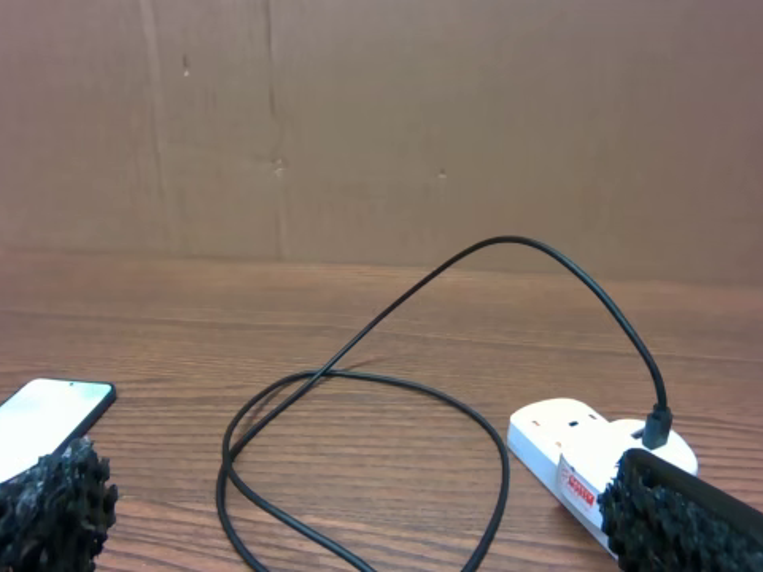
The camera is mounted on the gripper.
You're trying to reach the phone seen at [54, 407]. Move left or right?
left
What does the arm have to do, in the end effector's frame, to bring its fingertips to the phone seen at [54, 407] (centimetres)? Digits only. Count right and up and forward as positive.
-23.1, -16.9, 23.3
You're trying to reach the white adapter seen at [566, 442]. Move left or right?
right
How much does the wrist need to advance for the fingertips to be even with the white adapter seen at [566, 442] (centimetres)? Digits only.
16.0
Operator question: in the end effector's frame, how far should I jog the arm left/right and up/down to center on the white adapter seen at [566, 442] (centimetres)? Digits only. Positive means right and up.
11.4, -13.4
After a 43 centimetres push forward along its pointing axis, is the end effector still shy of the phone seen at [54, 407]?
no
